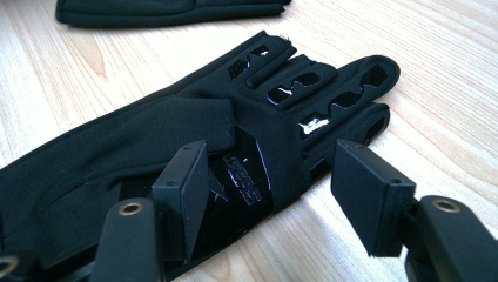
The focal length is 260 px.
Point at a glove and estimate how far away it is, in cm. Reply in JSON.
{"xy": [83, 13], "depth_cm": 20.1}
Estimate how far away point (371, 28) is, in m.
0.19
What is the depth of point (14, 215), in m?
0.11
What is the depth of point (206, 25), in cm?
19.7
